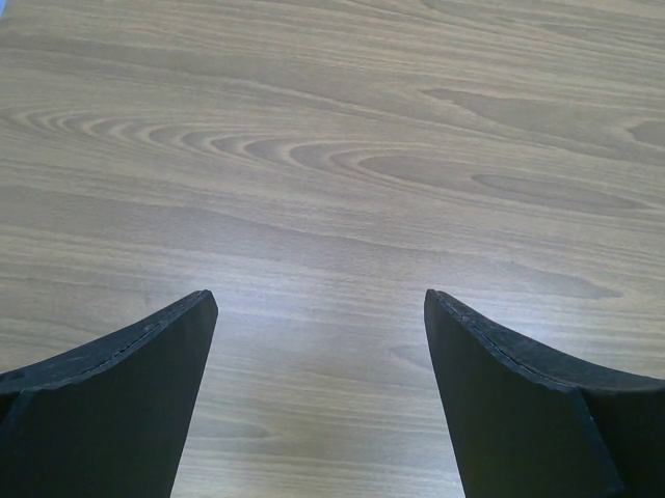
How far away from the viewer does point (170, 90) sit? 0.330m
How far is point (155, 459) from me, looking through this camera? 0.102m
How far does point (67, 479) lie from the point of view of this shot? 0.071m
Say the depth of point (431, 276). 0.313m
